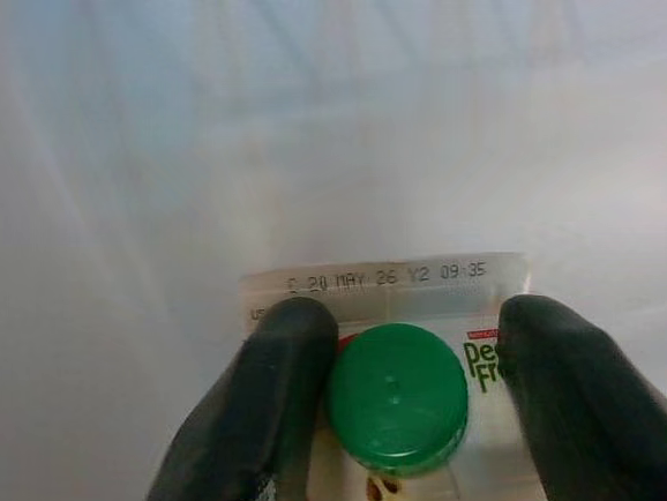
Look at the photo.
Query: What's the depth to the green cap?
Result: ~84 mm.
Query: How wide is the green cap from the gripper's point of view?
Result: ~26 mm.
